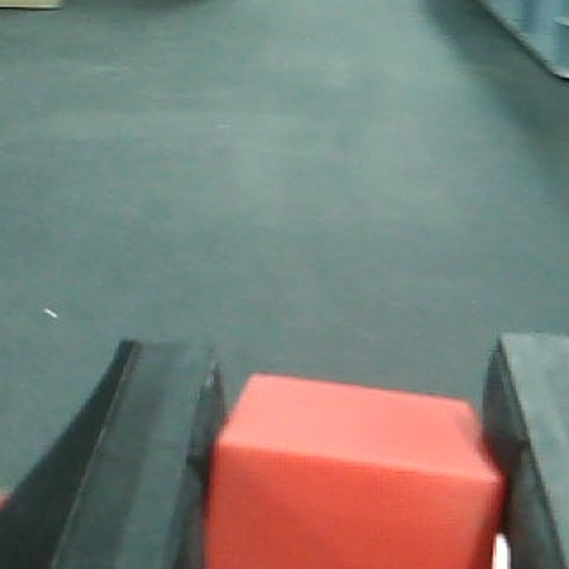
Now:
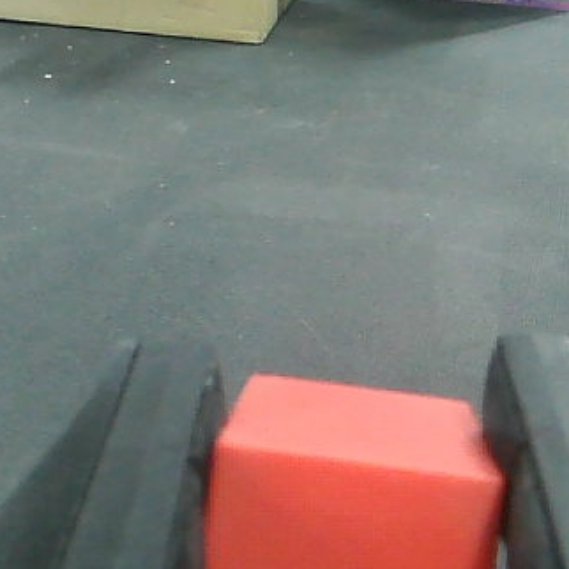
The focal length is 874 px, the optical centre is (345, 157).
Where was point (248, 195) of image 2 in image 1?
[65, 126]
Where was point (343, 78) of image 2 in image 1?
[138, 31]
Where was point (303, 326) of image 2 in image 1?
[128, 210]
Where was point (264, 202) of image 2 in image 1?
[80, 129]
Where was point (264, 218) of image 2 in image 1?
[82, 141]
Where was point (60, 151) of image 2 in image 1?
out of view
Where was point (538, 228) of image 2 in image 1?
[313, 127]
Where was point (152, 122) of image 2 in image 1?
out of view
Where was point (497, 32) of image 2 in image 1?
out of view
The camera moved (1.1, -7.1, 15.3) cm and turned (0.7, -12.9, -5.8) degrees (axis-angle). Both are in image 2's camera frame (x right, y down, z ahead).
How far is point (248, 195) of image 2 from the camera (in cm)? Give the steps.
Match in image 1: (65, 126)
Lens distortion: small
Without the rotation = (65, 126) rotated by (-0.7, 12.9, 5.8) degrees = (274, 121)
Shift in y = 121 - 195 = -74 px
Pixels from centre = 121 - 157 = -36 px
Depth = (focal length * move down - pixels from centre * move ahead) / shift = (874 * (-7.1) - (-36) * 15.3) / (-74) = (-6205.4 - (-550.8)) / (-74) = -5654.6 / (-74) = 76.4 cm
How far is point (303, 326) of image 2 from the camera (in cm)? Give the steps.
Match in image 1: (128, 210)
Lens distortion: small
Without the rotation = (128, 210) rotated by (-0.7, 12.9, 5.8) degrees = (324, 207)
Shift in y = 207 - 326 = -119 px
Pixels from centre = 207 - 157 = 50 px
Depth = (focal length * move down - pixels from centre * move ahead) / shift = (874 * (-7.1) - 50 * 15.3) / (-119) = (-6205.4 - 765) / (-119) = -6970.4 / (-119) = 58.6 cm
